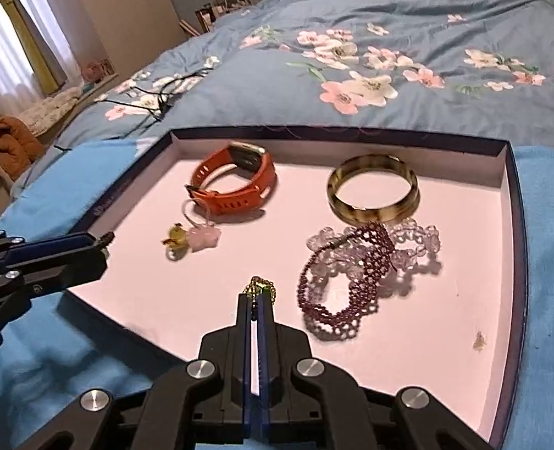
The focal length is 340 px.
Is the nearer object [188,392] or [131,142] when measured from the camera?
[188,392]

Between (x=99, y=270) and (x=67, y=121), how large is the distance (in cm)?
226.8

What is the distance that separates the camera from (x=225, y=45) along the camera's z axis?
1056 millimetres

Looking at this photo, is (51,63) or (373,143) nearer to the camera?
(373,143)

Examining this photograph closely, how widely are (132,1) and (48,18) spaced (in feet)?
2.31

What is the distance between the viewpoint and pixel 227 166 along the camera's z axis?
0.29 metres

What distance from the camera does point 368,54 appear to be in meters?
0.65

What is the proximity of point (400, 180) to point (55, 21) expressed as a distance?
2908mm

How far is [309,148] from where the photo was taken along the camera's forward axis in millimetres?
255

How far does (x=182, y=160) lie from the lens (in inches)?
12.74

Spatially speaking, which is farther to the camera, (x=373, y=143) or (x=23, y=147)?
(x=23, y=147)

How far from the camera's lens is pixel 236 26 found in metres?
1.22

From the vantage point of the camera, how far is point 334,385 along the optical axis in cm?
7.4

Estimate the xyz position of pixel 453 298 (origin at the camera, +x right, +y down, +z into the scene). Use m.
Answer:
(0.091, 0.038, 0.154)

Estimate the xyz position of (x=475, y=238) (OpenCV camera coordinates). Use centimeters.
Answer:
(11.6, 0.8, 17.3)

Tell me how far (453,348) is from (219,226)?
17.0 centimetres

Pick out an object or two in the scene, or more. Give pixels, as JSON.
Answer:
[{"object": "thin gold chain", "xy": [261, 284]}, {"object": "purple bracelet", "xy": [345, 280]}]

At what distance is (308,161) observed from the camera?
261mm
